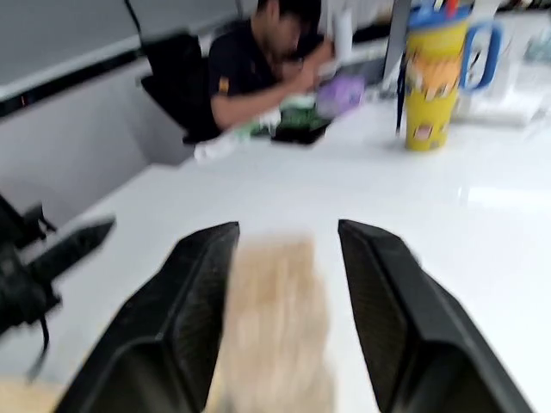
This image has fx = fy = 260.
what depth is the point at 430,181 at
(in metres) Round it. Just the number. 0.43
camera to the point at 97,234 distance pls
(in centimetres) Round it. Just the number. 25
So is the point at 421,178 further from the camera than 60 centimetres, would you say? No
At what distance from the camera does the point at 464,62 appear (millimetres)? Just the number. 411
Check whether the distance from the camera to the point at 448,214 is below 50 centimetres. Yes
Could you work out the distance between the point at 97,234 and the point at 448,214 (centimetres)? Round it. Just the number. 43
